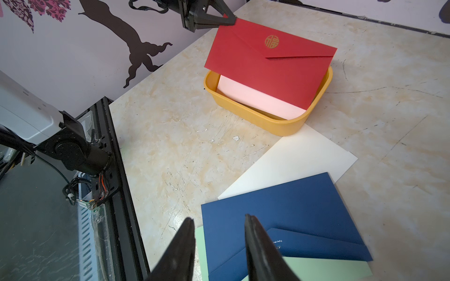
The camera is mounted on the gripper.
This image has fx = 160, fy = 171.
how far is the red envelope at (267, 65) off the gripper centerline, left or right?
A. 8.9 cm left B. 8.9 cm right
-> B.
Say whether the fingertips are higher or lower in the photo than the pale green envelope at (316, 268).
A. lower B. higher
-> B.
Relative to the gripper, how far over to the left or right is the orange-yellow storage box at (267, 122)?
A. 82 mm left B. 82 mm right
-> B.
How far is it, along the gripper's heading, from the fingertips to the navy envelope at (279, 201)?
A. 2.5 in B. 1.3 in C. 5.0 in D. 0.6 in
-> C.
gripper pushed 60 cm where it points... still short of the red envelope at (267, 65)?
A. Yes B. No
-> B.
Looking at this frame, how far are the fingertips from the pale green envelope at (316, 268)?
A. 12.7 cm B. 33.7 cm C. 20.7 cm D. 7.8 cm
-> C.
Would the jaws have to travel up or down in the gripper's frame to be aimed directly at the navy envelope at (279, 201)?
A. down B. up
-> A.
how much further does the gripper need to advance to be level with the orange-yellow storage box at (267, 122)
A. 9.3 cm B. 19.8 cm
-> B.
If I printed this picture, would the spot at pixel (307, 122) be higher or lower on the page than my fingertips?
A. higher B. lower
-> A.
